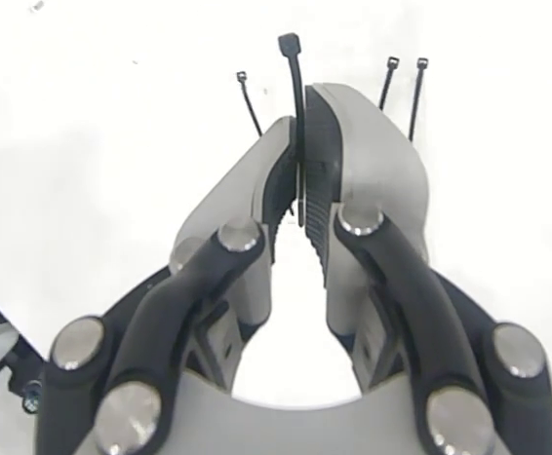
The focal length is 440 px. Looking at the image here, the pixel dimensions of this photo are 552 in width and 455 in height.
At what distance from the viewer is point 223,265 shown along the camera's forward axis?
0.09 meters

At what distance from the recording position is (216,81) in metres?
0.24

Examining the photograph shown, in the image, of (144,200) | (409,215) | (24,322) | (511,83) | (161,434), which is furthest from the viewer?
(24,322)

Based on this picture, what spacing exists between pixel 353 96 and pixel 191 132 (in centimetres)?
17.0

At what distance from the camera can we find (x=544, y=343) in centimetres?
25.1

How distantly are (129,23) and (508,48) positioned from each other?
21.4 cm

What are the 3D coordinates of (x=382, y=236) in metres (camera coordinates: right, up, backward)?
(0.021, -0.001, -0.087)

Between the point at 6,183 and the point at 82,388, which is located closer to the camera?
the point at 82,388

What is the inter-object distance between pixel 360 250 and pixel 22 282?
33.6cm

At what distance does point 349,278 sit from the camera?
9.2 cm

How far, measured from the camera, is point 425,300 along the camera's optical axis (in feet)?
0.26

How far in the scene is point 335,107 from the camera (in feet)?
0.35

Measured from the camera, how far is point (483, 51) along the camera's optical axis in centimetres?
19.7

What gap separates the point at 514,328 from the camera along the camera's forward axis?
0.08 meters

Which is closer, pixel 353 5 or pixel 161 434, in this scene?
pixel 161 434

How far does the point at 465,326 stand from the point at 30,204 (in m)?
0.32

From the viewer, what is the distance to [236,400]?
7.1 cm

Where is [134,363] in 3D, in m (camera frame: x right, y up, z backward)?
(-0.021, -0.018, -0.073)

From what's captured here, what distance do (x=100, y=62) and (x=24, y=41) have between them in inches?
2.29

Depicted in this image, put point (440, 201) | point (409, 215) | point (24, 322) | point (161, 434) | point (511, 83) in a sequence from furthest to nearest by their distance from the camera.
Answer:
point (24, 322) → point (440, 201) → point (511, 83) → point (409, 215) → point (161, 434)

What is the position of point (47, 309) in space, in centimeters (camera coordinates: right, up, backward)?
(-16.7, -5.3, -35.6)

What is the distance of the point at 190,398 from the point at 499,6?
0.693 feet
